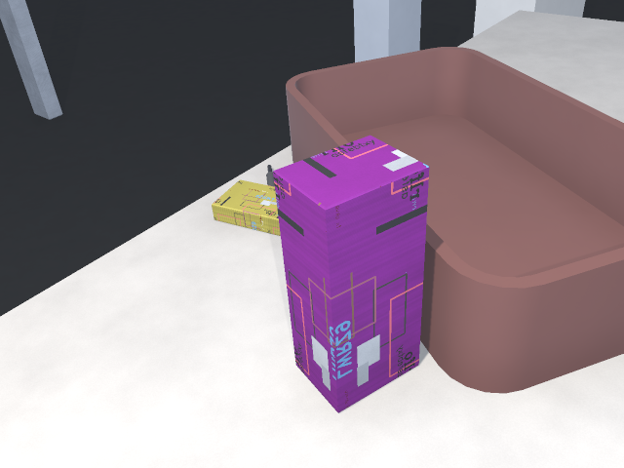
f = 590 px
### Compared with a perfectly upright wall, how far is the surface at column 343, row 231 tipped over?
Approx. 0 degrees

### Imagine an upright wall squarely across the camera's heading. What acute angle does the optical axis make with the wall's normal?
Approx. 35 degrees

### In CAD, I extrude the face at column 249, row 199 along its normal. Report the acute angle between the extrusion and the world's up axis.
Approx. 0 degrees

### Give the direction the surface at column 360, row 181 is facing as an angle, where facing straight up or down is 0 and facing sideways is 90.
Approx. 0 degrees

